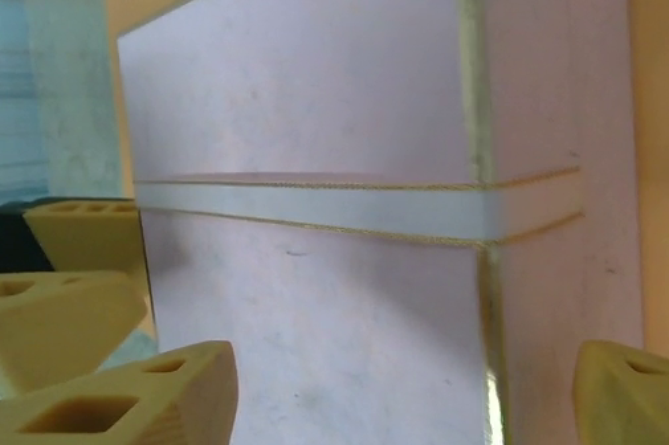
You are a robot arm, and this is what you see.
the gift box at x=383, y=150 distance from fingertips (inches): 1.5
